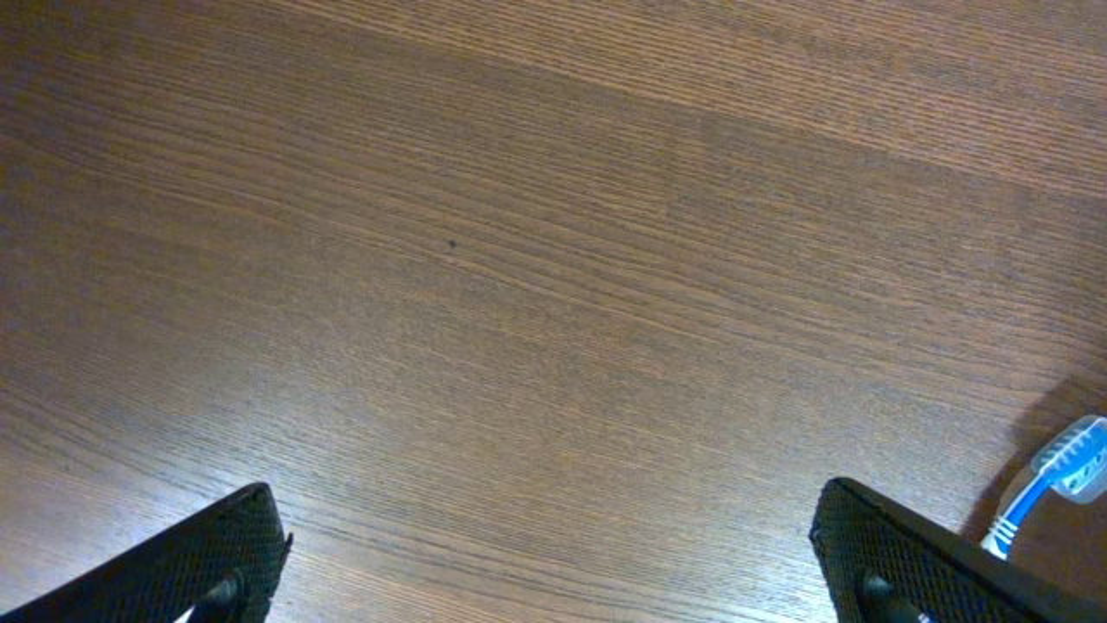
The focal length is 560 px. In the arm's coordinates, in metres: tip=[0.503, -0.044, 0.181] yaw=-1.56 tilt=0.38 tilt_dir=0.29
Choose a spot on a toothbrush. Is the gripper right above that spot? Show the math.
Toothbrush: pixel (1069, 461)
Going straight down, the gripper lands at: (593, 346)
Gap right in the image: about 0.216 m
Gap up in the image: about -0.044 m
Image right, in the arm's axes = (cos(yaw), sin(yaw)) = (cos(-1.56), sin(-1.56)) = (0.011, -1.000)
Image up, in the arm's axes = (-sin(yaw), cos(yaw)) = (1.000, 0.011)
Move = gap right * image right + gap up * image up = 0.216 * (0.011, -1.000) + (-0.044) * (1.000, 0.011) = (-0.042, -0.216) m
Target = tip + move = (0.503, -0.044) + (-0.042, -0.216) = (0.461, -0.260) m
Distance to move = sqrt((-0.042)^2 + (-0.216)^2) = 0.220 m
Lined up (within 0.02 m)? 0.220 >= 0.02, so no
